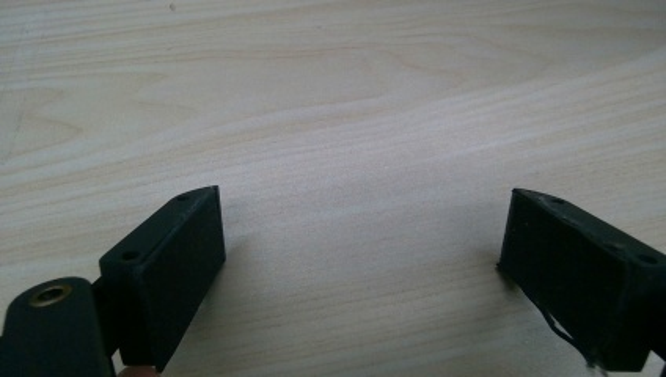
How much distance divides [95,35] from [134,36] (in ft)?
0.059

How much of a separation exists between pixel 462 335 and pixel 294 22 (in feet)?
0.461

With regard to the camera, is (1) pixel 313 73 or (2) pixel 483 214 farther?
(1) pixel 313 73

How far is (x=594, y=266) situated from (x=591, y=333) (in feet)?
0.044

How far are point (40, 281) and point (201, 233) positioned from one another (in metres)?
0.063

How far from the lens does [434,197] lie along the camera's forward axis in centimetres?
11.3

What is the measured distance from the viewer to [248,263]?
103 mm

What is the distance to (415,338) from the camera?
9.4 centimetres

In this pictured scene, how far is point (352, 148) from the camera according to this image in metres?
0.122

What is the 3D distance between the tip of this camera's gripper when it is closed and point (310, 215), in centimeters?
1.8

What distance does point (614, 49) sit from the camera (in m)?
0.147

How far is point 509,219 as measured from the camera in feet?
0.285

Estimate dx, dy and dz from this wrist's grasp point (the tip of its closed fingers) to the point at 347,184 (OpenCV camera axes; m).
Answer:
(-0.005, -0.008, 0.003)

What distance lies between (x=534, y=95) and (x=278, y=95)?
0.101m

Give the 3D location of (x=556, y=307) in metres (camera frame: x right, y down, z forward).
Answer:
(0.049, 0.026, 0.074)

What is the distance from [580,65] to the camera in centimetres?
14.2

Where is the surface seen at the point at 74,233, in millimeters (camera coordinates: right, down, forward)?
(-82, 15, 107)

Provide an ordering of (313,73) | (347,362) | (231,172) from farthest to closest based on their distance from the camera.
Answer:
(313,73)
(231,172)
(347,362)

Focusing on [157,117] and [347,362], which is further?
[157,117]

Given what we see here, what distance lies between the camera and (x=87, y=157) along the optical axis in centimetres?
12.0

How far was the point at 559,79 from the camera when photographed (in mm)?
138

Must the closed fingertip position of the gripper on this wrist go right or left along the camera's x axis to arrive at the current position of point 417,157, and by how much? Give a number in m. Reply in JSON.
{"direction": "right", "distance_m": 0.020}

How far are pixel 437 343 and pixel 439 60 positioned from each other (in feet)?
0.360

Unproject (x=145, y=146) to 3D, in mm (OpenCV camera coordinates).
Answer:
(-67, -15, 122)

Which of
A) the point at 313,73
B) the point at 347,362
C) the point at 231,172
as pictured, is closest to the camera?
the point at 347,362

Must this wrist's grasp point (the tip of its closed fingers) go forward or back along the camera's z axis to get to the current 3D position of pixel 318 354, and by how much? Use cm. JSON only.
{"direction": "back", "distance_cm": 2.1}

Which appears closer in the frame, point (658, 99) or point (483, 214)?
point (483, 214)
